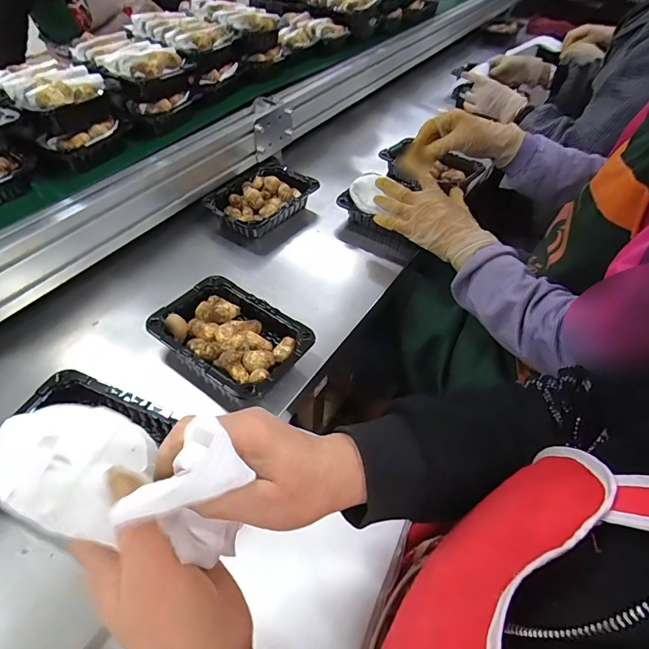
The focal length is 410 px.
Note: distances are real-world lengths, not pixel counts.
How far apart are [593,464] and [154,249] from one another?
631mm

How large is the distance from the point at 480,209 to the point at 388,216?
0.509 m

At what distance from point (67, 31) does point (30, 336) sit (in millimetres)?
1105

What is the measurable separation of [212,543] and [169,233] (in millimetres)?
538

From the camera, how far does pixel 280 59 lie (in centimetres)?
81.1

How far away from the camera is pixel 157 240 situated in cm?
66.3

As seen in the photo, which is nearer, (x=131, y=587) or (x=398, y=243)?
(x=131, y=587)

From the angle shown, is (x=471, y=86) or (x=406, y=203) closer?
(x=406, y=203)

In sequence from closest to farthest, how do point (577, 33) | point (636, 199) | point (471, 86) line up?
1. point (636, 199)
2. point (471, 86)
3. point (577, 33)

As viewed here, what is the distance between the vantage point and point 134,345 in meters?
0.635

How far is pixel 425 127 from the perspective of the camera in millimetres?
669

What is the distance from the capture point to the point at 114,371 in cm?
62.8

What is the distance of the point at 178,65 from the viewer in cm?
61.6

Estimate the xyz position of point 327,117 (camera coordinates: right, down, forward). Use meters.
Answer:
(0.008, -0.524, 1.034)

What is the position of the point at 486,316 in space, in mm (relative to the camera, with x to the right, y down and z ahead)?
(208, -10, 524)

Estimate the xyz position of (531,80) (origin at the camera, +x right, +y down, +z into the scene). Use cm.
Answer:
(56.2, -66.4, 111.3)

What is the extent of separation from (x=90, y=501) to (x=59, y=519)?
1.6cm

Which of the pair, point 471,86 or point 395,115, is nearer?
point 471,86

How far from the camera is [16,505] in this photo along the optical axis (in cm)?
20.8

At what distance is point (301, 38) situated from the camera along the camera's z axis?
85.9 cm

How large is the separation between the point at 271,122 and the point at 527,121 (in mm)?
592

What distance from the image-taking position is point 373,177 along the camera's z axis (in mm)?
678

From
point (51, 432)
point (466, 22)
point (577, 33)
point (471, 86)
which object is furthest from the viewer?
point (466, 22)
